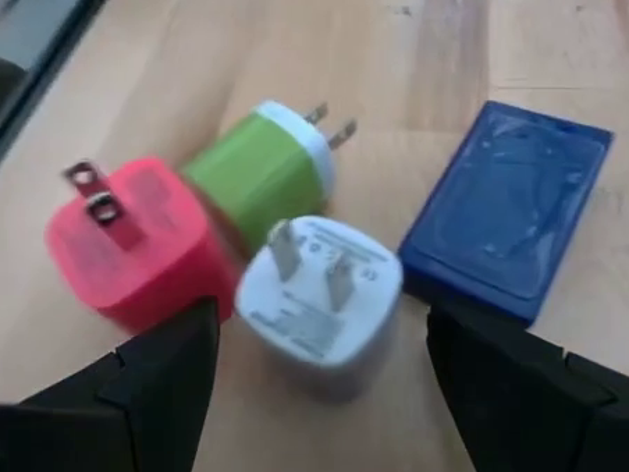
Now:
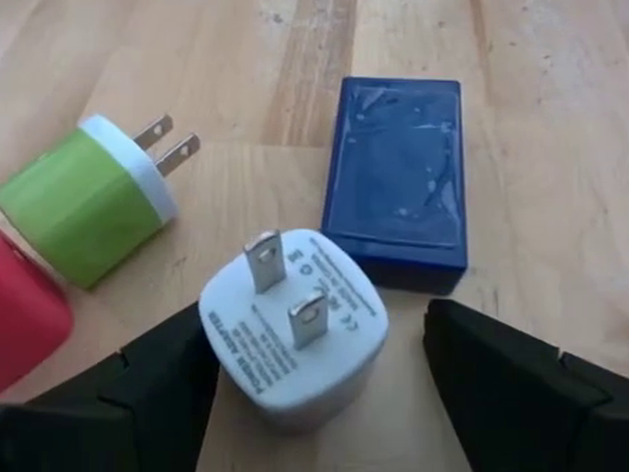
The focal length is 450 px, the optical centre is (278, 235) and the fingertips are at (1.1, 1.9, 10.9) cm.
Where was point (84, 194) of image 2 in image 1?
[267, 168]
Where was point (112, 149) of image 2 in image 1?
[288, 128]
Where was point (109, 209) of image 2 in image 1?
[288, 182]
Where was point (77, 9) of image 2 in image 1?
[210, 8]
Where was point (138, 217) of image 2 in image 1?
[308, 190]
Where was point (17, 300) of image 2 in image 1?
[217, 265]
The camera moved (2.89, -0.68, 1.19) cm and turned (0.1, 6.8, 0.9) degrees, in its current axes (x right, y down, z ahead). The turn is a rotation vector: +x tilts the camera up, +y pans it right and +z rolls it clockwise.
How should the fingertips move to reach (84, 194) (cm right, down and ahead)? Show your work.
Match in image 1: (267, 168)
Lens distortion: small
Without the rotation = (267, 168) rotated by (-0.1, -6.8, -0.9) degrees = (212, 169)
Parallax in x = 212 − 84 = 128 px
Pixels from centre = 212 − 278 = -66 px
Depth = (focal length × move right − pixels from centre × move ahead) ÷ parallax = (450 × 2.89 − (-66) × 1.19) ÷ 128 = (1300.5 − (-78.54)) ÷ 128 = 1379.04 ÷ 128 = 10.8 cm
Right of the camera = (x − centre x) × depth ÷ focal length = (84 − 278) × 10.8 ÷ 450 = -4.7 cm
Down from the camera = (y − centre y) × depth ÷ focal length = (194 − 235) × 10.8 ÷ 450 = -1.0 cm
From the fingertips = (right, down, depth) − fingertips = (-4.7, -1.0, 10.8) − (1.1, 1.9, 10.9) = (-5.8, -2.9, -0.1) cm
Between the fingers? no
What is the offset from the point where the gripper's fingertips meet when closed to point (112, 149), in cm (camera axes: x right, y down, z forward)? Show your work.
Match in image 1: (288, 128)
Lens distortion: small
Without the rotation = (288, 128) rotated by (-0.1, -6.8, -0.9) degrees = (233, 129)
Parallax in x = 233 − 112 = 121 px
Pixels from centre = 233 − 278 = -45 px
Depth = (focal length × move right − pixels from centre × move ahead) ÷ parallax = (450 × 2.89 − (-45) × 1.19) ÷ 121 = (1300.5 − (-53.55)) ÷ 121 = 1354.05 ÷ 121 = 11.2 cm
Right of the camera = (x − centre x) × depth ÷ focal length = (112 − 278) × 11.2 ÷ 450 = -4.1 cm
Down from the camera = (y − centre y) × depth ÷ focal length = (149 − 235) × 11.2 ÷ 450 = -2.1 cm
From the fingertips = (right, down, depth) − fingertips = (-4.1, -2.1, 11.2) − (1.1, 1.9, 10.9) = (-5.2, -4.0, 0.3) cm
Between the fingers? no
